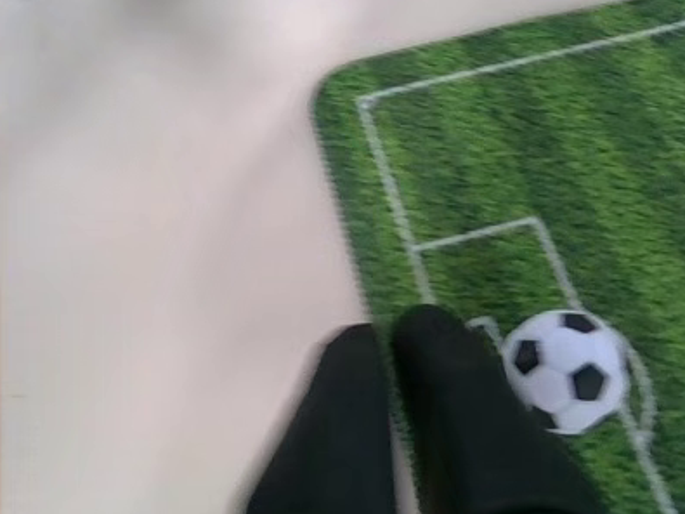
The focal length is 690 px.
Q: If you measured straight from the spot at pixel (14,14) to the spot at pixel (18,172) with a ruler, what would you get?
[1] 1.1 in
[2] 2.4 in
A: 2
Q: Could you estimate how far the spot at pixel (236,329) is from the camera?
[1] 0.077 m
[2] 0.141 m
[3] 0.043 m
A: 2
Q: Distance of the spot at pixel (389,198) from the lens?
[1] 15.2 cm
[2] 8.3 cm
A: 1
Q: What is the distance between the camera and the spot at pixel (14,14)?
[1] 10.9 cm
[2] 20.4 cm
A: 2
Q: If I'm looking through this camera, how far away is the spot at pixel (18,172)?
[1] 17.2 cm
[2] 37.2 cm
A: 1
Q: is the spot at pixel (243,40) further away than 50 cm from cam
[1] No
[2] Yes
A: 1
